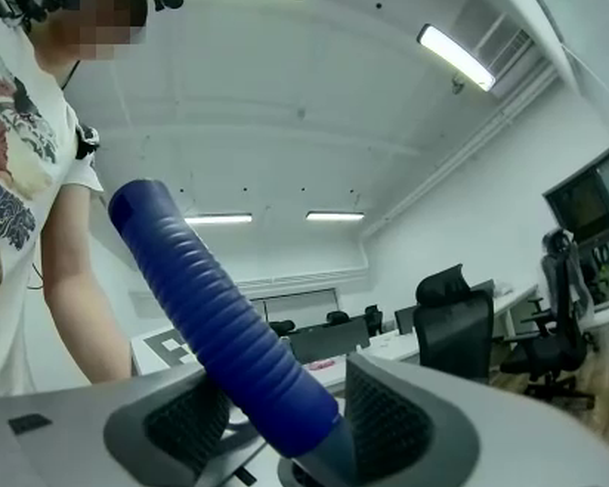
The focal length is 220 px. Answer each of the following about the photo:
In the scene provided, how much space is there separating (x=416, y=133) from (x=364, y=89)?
1.360 metres

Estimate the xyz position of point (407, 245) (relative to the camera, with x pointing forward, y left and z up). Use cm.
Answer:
(454.2, -217.0, -3.8)

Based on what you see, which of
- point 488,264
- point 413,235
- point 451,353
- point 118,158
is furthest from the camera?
point 413,235

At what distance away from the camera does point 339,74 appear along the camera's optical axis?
91.28 inches

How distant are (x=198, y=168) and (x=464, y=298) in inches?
140.33

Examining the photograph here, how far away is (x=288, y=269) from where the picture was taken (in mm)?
4917

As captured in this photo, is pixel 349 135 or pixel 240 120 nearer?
pixel 240 120

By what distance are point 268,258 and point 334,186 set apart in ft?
6.815

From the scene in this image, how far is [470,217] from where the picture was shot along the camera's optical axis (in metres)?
3.261

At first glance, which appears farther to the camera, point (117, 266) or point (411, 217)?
point (411, 217)

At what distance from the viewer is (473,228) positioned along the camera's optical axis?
3.229 m

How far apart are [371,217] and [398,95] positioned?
10.146 feet

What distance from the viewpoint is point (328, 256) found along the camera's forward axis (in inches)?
210.64

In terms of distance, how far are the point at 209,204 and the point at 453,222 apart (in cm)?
445.2

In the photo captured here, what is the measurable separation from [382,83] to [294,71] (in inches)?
45.31

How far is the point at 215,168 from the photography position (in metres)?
3.265

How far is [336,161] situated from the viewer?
12.251ft

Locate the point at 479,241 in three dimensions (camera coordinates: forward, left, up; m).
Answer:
(3.147, -2.827, 0.054)

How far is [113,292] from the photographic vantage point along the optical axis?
9.340ft

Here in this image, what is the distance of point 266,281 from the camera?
182.82 inches

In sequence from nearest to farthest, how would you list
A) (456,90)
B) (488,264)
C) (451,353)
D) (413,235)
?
(451,353), (456,90), (488,264), (413,235)

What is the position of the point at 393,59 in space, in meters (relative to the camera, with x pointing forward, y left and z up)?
(2.206, -1.114, 2.222)

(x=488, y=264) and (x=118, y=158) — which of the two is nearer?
(x=118, y=158)
